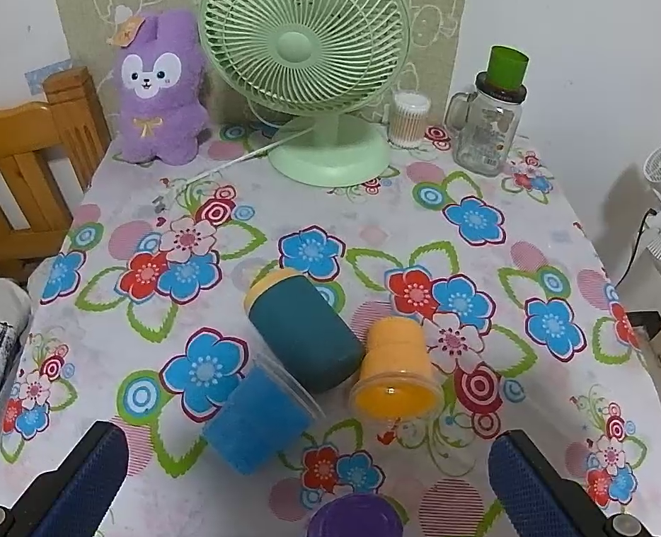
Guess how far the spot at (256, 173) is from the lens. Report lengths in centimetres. I'd estimate 58.7 cm.
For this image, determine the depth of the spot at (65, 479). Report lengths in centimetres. It's about 7.3 cm away.
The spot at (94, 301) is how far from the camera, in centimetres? The spot at (94, 301) sits about 43.7 cm away.
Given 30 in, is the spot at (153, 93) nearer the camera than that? Yep
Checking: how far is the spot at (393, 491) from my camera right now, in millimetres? Roughly 326 mm from the viewpoint.
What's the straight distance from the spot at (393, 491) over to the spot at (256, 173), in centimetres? roughly 43.9 cm
